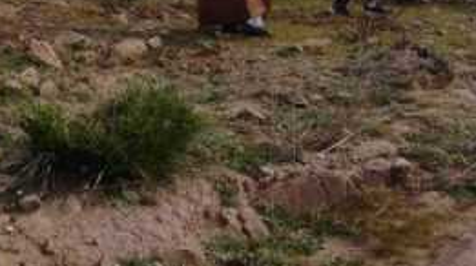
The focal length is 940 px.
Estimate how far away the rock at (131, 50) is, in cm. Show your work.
Edges: (112, 48), (149, 48)
True size: about 26.4 cm
Size in pixels = 149 - 112 = 37 px
Distance from the camera = focal length * true size / size in pixels = 940 * 26.4 / 37 = 670.7 cm
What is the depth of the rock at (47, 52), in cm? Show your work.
Edges: (26, 46), (64, 66)
True size: about 28.1 cm
Size in pixels = sqrt((64 - 26)^2 + (66 - 46)^2) = 43 px
Distance from the camera = focal length * true size / size in pixels = 940 * 28.1 / 43 = 614.3 cm
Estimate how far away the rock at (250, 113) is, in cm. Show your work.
Edges: (227, 111), (268, 116)
True size: about 21.8 cm
Size in pixels = sqrt((268 - 227)^2 + (116 - 111)^2) = 41 px
Distance from the camera = focal length * true size / size in pixels = 940 * 21.8 / 41 = 499.8 cm
